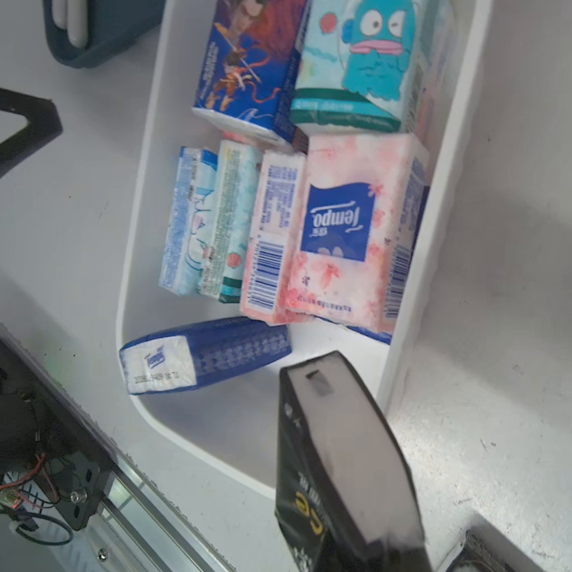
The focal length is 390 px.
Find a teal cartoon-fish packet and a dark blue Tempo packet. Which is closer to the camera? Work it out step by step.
Teal cartoon-fish packet: at (364, 36), depth ~ 15.5 cm
Dark blue Tempo packet: at (204, 359), depth ~ 19.0 cm
Compare the depths: 15.5 < 19.0
Closer: teal cartoon-fish packet
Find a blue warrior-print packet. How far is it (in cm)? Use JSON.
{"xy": [253, 42], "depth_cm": 17.9}
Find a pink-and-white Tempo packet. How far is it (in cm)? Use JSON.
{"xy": [351, 230], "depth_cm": 15.6}
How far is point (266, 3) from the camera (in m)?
0.176
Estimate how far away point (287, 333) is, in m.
0.239
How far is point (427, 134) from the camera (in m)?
0.168
